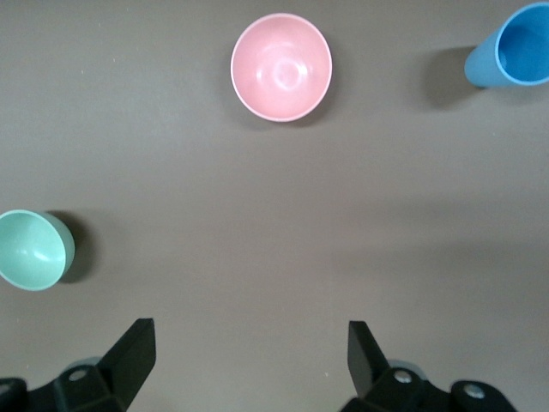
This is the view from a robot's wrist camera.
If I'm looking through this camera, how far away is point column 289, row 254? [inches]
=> 21.6 in
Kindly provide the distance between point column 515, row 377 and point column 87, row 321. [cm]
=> 75.7 cm
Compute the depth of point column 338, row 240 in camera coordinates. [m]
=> 0.535 m
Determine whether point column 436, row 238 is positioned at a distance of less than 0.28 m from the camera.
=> No
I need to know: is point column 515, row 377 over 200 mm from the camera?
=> Yes
